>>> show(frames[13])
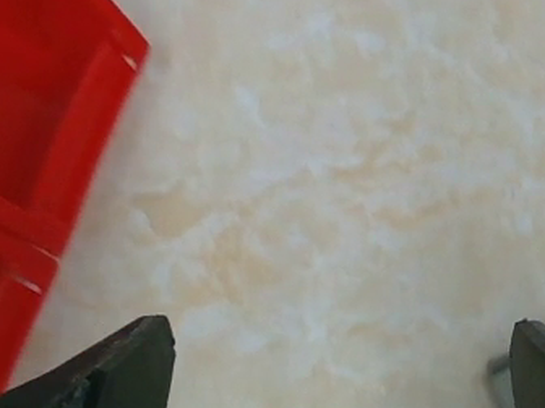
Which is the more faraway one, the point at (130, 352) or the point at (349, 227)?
point at (349, 227)
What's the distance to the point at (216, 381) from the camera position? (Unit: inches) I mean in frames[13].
14.3
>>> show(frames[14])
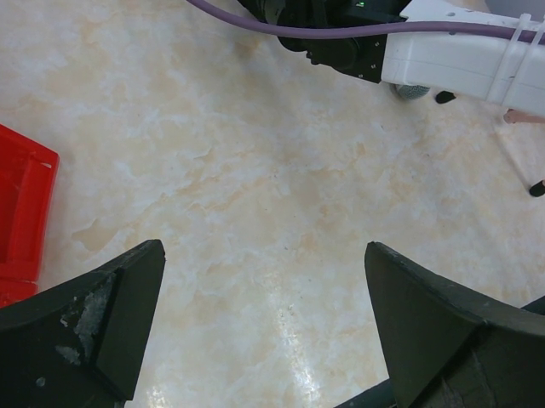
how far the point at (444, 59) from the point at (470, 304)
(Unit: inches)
10.7
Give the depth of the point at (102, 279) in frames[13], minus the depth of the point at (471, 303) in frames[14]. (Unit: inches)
11.0
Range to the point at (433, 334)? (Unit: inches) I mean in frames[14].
3.5
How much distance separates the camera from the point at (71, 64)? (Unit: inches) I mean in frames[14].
15.7
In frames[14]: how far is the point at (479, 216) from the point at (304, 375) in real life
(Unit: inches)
14.0
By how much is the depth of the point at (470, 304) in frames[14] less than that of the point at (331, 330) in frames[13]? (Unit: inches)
11.8
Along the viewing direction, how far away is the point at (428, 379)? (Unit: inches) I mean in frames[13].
15.3
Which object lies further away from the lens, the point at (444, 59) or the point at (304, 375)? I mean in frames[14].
point at (304, 375)
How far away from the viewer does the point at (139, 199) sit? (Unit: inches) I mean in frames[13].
15.0
